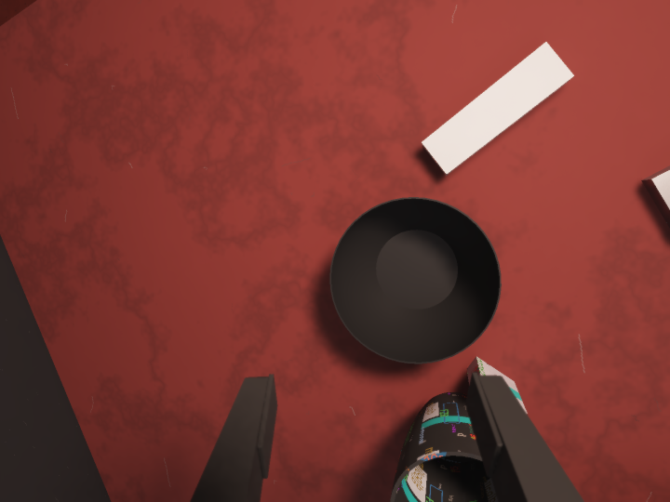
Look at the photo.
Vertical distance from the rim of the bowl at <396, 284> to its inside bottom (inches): 2.2
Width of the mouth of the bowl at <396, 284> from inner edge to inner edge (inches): 4.4
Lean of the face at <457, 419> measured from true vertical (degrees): 4
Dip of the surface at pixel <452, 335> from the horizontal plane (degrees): 69
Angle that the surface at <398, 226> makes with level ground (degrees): 52
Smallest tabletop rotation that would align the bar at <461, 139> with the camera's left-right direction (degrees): 38
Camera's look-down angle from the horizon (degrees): 75
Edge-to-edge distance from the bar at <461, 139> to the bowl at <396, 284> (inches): 1.2
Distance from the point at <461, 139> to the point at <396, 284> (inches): 4.8
